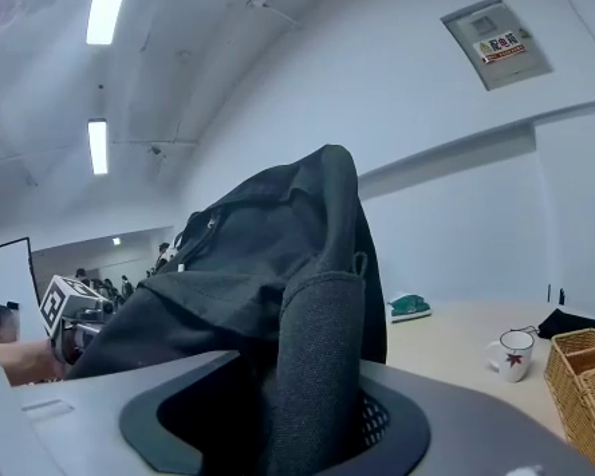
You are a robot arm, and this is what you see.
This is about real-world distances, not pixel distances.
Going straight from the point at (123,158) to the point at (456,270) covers sixteen feet.
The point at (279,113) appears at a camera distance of six feet.
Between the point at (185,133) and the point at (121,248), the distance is ten feet.
